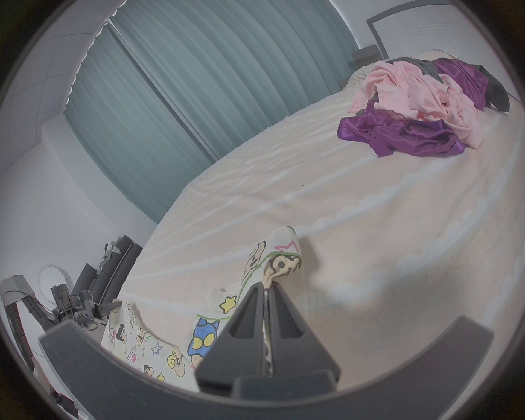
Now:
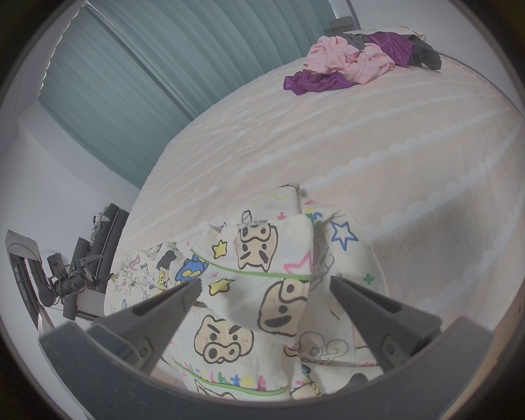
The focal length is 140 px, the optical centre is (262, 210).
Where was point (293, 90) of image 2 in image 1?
[369, 143]
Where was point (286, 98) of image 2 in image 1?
[360, 159]
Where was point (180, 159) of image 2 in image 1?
[185, 229]
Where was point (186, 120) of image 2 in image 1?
[207, 161]
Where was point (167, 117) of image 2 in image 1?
[188, 157]
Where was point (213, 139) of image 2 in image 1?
[228, 218]
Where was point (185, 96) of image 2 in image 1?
[206, 137]
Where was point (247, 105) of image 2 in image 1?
[281, 159]
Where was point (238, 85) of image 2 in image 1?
[262, 127]
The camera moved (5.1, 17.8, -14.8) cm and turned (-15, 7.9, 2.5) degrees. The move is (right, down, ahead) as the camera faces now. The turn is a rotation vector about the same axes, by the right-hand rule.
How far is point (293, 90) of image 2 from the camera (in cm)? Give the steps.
In image 1: (369, 143)
Lens distortion: too large to triangulate
Depth by eye ≈ 30.1 cm
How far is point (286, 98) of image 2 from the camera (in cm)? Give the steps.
In image 1: (360, 159)
Lens distortion: too large to triangulate
Depth by eye ≈ 32.0 cm
